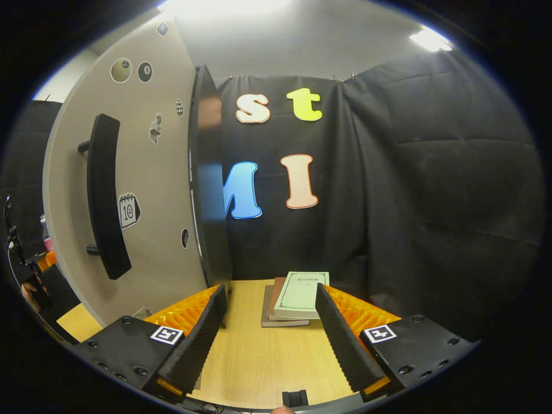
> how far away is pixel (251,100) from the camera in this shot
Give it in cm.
83.5 centimeters
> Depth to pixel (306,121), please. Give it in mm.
853 millimeters
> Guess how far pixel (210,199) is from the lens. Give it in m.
0.484 meters
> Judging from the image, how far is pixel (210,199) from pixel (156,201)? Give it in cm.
24.2 centimeters
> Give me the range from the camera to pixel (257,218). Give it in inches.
33.0 inches
